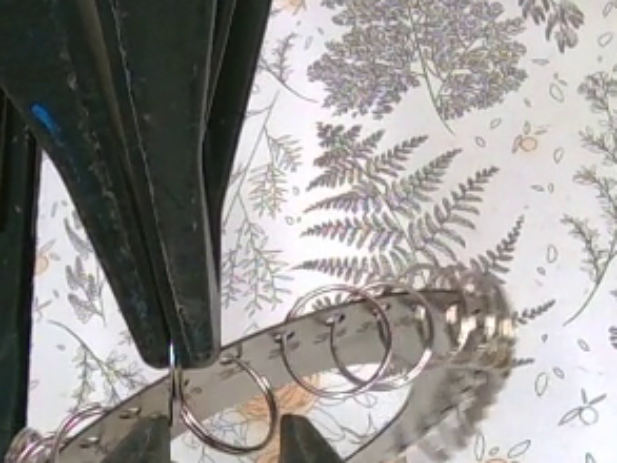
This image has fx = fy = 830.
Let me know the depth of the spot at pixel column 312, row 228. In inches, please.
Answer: 15.3 in
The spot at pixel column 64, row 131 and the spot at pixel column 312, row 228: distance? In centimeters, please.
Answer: 27.5 cm
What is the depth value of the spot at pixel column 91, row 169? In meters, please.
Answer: 0.119 m
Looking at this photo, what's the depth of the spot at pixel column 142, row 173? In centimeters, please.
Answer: 12.1 cm
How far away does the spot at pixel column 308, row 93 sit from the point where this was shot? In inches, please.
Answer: 17.0 in
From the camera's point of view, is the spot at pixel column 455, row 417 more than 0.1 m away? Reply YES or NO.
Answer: YES
